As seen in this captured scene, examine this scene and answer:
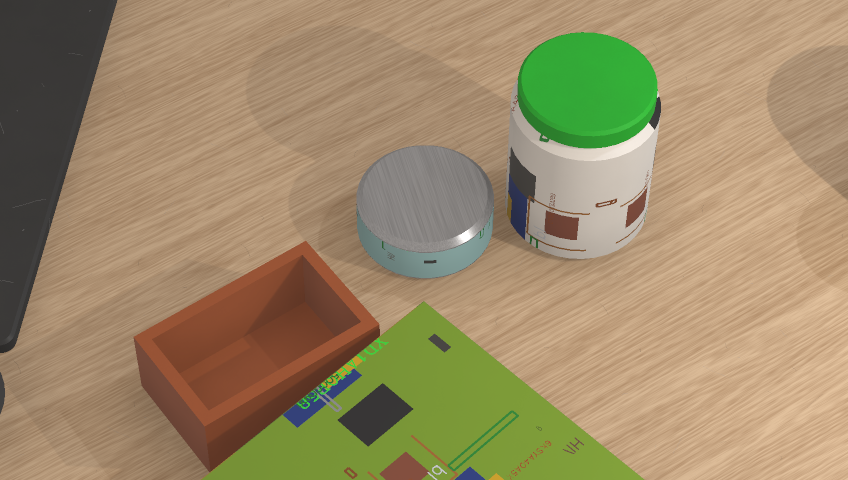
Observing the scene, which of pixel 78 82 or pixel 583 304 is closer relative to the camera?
pixel 583 304

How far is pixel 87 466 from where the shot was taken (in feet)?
4.151

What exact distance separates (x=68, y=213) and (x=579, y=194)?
1.070ft

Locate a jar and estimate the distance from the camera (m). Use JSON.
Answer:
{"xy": [581, 145], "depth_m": 1.274}

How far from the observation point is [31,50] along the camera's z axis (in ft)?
4.756

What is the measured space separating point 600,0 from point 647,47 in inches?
2.07

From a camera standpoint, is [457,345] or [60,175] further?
[60,175]

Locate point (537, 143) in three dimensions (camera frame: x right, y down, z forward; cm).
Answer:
(6.7, -5.7, 128.6)

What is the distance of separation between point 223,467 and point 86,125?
1.048 feet

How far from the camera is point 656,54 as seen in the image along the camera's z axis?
1468 mm

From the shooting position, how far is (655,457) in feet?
4.172

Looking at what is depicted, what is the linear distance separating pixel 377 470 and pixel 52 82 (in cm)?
39.2

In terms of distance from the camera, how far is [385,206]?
134.1 centimetres

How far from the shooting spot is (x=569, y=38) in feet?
4.305

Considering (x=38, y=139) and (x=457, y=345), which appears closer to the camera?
(x=457, y=345)

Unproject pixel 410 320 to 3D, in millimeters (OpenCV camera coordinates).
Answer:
(-8, 46, 1263)

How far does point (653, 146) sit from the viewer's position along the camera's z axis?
51.56 inches

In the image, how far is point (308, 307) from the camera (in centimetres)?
133.3
